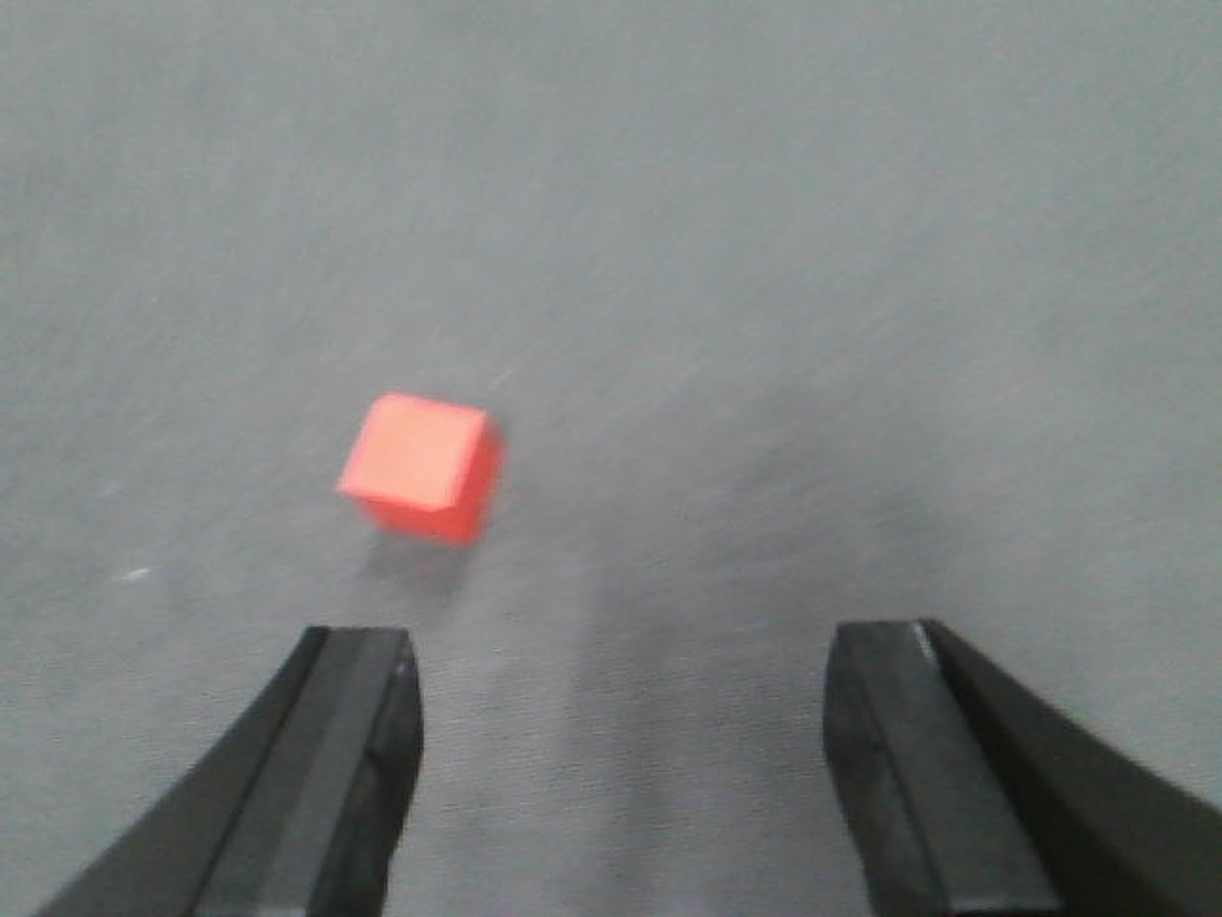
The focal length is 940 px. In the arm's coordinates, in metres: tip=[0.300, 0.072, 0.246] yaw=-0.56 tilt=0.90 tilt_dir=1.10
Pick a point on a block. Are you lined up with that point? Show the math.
Block: at (421, 467)
Where the gripper would land, going straight down: (667, 844)
Gap right in the picture: about -0.075 m
Gap up in the picture: about 0.108 m
Picture right, in the arm's axes = (cos(yaw), sin(yaw)) = (cos(-0.56), sin(-0.56)) = (0.847, -0.531)
Picture up, in the arm's axes = (-sin(yaw), cos(yaw)) = (0.531, 0.847)
Move = gap right * picture right + gap up * picture up = -0.075 * (0.847, -0.531) + 0.108 * (0.531, 0.847) = (-0.006, 0.131) m
Target = tip + move = (0.300, 0.072) + (-0.006, 0.131) = (0.294, 0.203) m
Distance to move = sqrt((-0.006)^2 + 0.131^2) = 0.131 m
Lined up (within 0.02 m)? 0.131 >= 0.02, so no
